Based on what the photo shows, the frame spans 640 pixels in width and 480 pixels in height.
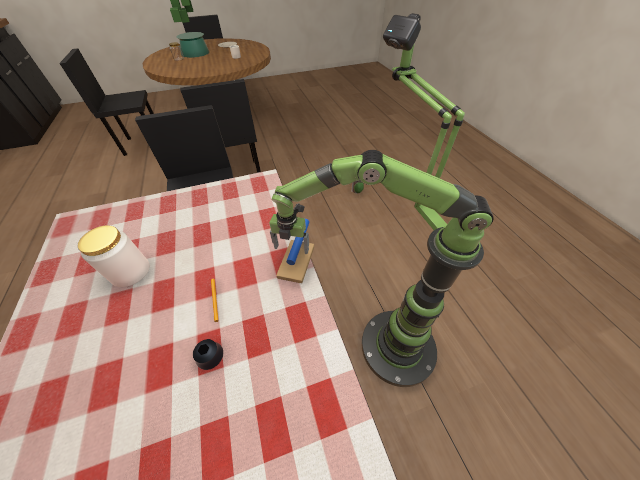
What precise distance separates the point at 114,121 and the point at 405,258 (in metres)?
4.003

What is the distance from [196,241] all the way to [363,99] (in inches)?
138.69

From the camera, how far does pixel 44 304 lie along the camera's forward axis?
96.3 centimetres

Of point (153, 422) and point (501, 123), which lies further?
point (501, 123)

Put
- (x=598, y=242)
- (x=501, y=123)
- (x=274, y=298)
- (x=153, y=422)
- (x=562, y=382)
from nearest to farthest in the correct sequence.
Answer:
(x=153, y=422)
(x=274, y=298)
(x=562, y=382)
(x=598, y=242)
(x=501, y=123)

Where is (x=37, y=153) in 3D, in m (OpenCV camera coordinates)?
(-3.177, -0.973, 3.047)

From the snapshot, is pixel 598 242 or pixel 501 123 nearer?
pixel 598 242

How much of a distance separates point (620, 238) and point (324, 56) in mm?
4510

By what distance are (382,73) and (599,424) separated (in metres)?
4.822

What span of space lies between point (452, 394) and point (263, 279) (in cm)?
119.7

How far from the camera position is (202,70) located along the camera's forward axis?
8.029 feet

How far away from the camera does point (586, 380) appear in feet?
4.775

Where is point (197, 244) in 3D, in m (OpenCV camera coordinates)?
(-0.512, 0.019, 1.132)

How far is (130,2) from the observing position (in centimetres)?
339.3

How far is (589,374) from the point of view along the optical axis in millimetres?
1474

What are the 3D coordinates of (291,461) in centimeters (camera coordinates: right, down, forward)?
(-7.0, 54.7, 66.9)

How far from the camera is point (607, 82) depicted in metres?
2.028

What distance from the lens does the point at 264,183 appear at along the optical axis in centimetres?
139.1

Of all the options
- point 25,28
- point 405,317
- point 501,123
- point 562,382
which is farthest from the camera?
point 25,28

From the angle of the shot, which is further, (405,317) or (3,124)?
(3,124)

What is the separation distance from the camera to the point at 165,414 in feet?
2.422

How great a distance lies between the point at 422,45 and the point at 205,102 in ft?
10.866

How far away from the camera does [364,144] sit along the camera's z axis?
3.045 meters
